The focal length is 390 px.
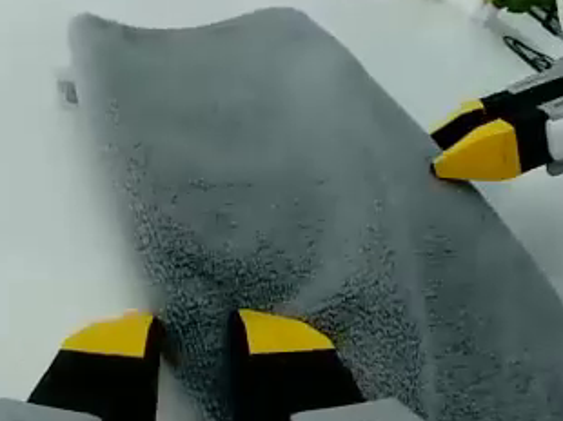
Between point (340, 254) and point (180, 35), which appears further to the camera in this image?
point (180, 35)

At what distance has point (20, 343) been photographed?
105 millimetres

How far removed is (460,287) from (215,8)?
0.305m

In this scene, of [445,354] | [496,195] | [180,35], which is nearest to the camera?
[445,354]

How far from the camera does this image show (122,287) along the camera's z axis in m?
0.133

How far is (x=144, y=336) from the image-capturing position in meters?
0.094

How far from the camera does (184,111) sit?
0.172m

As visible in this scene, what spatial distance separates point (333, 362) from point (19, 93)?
20.8cm

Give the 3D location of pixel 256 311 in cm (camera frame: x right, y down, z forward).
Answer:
(-0.7, 3.3, 12.2)

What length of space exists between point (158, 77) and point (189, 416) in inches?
6.20

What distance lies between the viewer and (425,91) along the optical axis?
32.1 centimetres

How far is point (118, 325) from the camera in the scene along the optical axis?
9.7cm

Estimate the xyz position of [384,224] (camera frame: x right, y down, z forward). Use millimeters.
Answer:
(43, 7, 159)

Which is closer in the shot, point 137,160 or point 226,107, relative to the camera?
point 137,160

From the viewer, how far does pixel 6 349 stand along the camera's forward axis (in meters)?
0.101

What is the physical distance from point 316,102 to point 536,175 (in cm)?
23.6

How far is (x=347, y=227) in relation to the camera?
15.3 centimetres

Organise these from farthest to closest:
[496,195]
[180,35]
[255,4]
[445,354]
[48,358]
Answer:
[255,4], [496,195], [180,35], [445,354], [48,358]

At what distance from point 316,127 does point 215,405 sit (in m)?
0.137

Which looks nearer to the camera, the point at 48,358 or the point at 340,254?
the point at 48,358

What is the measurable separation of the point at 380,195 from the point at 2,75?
8.85 inches

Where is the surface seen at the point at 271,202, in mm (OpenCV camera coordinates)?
(-4, -3, 151)

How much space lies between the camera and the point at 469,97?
13.80 inches
